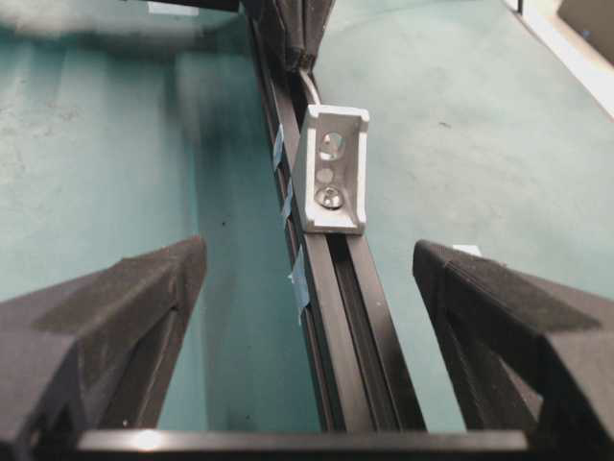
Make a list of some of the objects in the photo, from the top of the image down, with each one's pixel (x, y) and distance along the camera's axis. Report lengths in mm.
blue tape piece: [277, 153]; 227 mm
silver metal corner bracket: [328, 173]; 198 mm
metal screw: [328, 197]; 192 mm
blue tape piece: [286, 210]; 210 mm
blue tape piece: [297, 278]; 188 mm
black aluminum extrusion bar: [363, 381]; 149 mm

